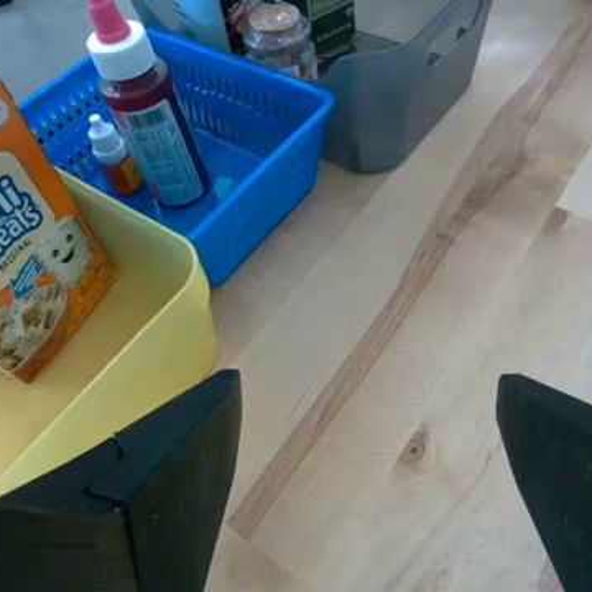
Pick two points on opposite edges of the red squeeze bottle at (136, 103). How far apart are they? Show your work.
True size ≈ 3.1 cm
Edges: (113, 114), (171, 87)
Size in pixels = √((171 - 113)² + (114 - 87)²) = 64 px
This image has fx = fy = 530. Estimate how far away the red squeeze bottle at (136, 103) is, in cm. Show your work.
Depth = focal length · true size / size in pixels = 530 · 3.1 / 64 = 25.7 cm
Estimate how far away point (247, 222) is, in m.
0.26
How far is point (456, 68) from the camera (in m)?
0.31
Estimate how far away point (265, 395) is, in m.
0.24
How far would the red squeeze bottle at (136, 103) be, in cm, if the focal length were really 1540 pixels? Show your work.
Depth = focal length · true size / size in pixels = 1540 · 3.1 / 64 = 74.6 cm
